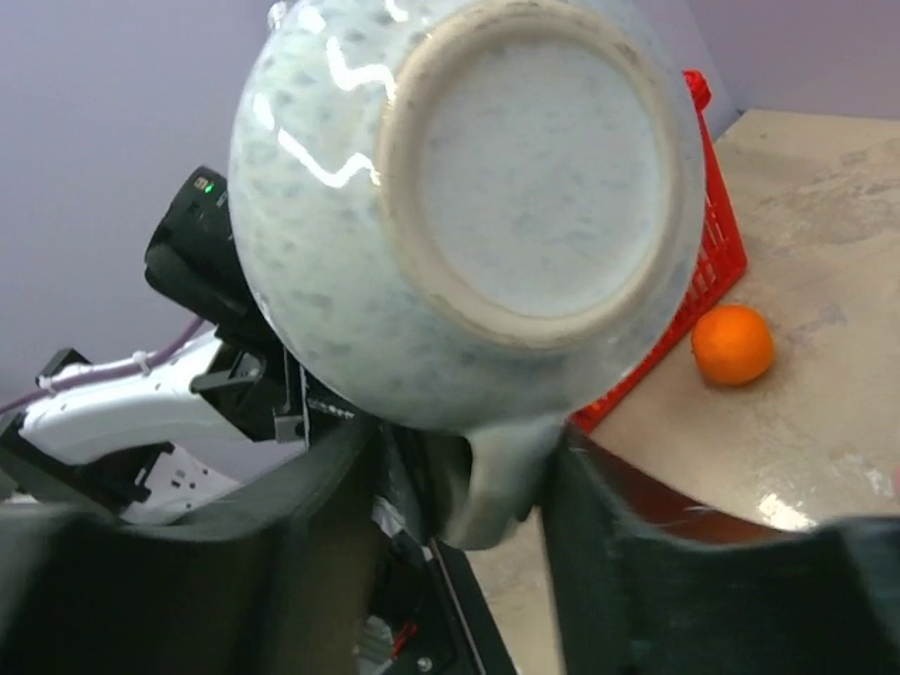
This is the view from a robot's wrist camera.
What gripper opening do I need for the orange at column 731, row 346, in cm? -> 7.1 cm
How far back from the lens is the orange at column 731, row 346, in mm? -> 509 mm
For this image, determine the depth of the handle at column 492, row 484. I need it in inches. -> 4.2 in
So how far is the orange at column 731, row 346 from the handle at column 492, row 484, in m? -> 0.470 m
